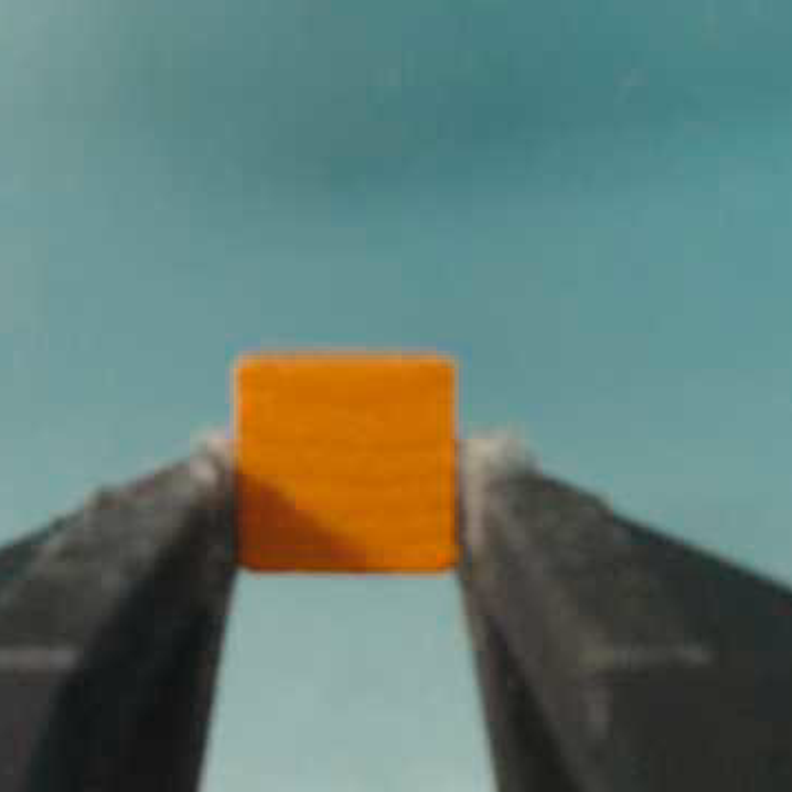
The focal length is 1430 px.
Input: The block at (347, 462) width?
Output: roughly 2.4 cm
